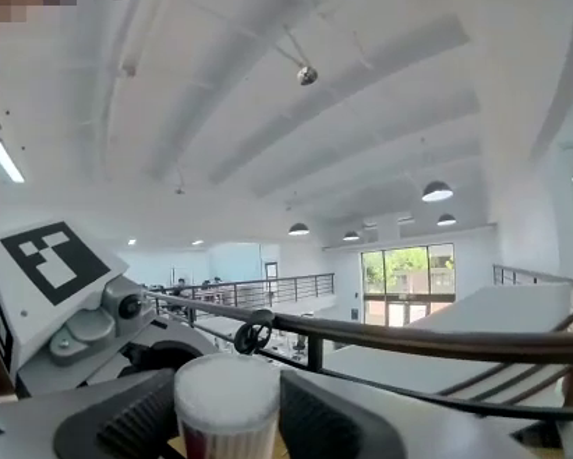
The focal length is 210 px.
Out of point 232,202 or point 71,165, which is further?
point 232,202

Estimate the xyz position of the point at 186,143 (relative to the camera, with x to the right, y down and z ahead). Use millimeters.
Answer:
(-1583, -1500, 3178)

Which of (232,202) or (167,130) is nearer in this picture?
(167,130)

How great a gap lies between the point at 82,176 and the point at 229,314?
14.275ft

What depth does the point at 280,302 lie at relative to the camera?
5.67m

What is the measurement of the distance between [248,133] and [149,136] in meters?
1.70

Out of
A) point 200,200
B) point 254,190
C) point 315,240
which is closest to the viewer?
point 200,200

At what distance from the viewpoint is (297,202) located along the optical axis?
232.86 inches

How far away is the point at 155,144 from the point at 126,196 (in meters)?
1.57

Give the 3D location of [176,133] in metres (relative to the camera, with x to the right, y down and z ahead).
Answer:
(-1.723, -1.672, 3.094)

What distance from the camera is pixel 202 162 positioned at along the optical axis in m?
4.31

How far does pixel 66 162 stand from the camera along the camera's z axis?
2431 mm

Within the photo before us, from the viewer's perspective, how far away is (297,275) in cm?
596.5

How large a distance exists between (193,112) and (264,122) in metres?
1.18

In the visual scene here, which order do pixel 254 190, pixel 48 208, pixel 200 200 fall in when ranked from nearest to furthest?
pixel 48 208 → pixel 200 200 → pixel 254 190

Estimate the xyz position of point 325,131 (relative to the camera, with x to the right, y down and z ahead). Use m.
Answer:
(0.744, -1.757, 3.835)

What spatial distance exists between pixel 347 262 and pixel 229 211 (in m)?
3.77

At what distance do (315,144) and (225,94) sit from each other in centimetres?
216.5

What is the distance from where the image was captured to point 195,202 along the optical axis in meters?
4.86

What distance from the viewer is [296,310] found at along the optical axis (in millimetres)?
5780

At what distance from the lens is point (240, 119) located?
3258mm

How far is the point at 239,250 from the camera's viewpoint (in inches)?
221.65

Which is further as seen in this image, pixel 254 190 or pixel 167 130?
pixel 254 190
